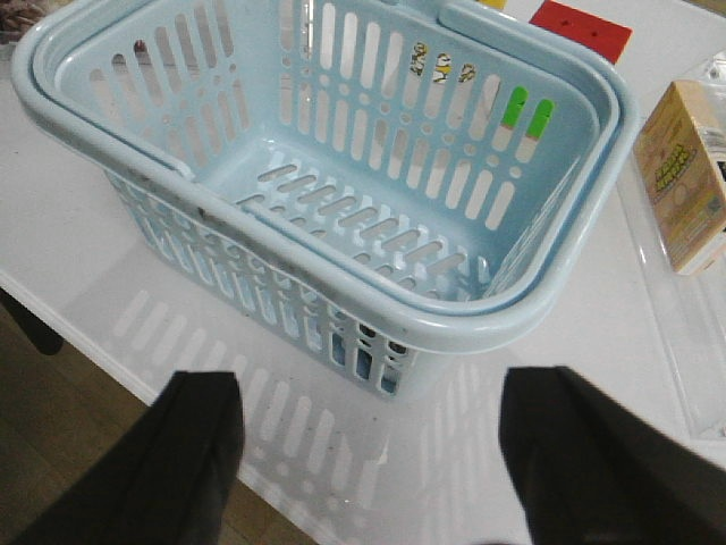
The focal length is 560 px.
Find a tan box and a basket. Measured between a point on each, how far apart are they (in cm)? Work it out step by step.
Tan box: at (682, 141), depth: about 48.0 cm
Basket: at (381, 175), depth: about 48.9 cm
Difference in the image plane: about 25.7 cm
Depth difference = 48.9 - 48.0 = 0.9 cm
Total distance = sqrt(difference in the image plane^2 + depth difference^2) = sqrt(25.7^2 + 0.9^2) = 25.7 cm
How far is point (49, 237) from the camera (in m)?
0.46
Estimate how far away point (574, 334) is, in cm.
44.7
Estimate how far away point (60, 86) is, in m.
0.31
